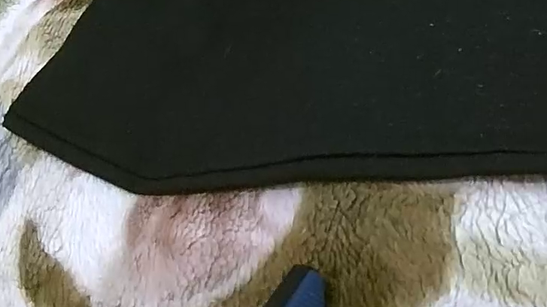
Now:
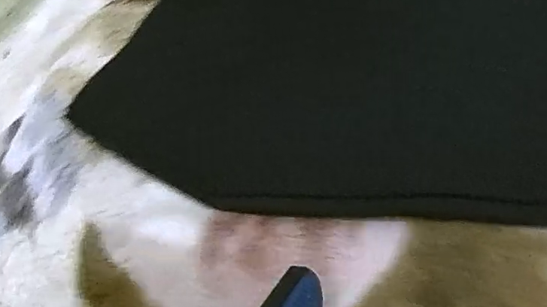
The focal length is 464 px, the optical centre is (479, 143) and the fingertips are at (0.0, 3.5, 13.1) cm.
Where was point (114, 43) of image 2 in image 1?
[50, 49]
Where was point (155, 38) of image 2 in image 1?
[88, 39]
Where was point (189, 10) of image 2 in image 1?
[120, 9]
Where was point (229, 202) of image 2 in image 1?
[165, 183]
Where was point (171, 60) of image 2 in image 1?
[101, 57]
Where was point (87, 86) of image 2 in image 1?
[23, 93]
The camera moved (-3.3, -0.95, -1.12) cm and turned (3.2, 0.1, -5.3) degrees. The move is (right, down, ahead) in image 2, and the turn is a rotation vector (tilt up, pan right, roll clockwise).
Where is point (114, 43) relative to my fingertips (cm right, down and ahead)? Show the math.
Same point in image 1: (50, 49)
Lens distortion: too large to triangulate
Depth ≈ 16.1 cm
Right of the camera ≈ -16.9 cm
Down from the camera ≈ -4.6 cm
Offset = (right, down, depth) − fingertips = (-16.9, -4.6, 16.1) − (0.0, 3.5, 13.1) = (-16.9, -8.1, 3.0) cm
Between the fingers? no
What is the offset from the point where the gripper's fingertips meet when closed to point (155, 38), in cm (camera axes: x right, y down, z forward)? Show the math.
Same point in image 1: (88, 39)
Lens distortion: too large to triangulate
Depth ≈ 17.0 cm
Right of the camera ≈ -14.8 cm
Down from the camera ≈ -4.8 cm
Offset = (right, down, depth) − fingertips = (-14.8, -4.8, 17.0) − (0.0, 3.5, 13.1) = (-14.8, -8.3, 3.9) cm
Between the fingers? no
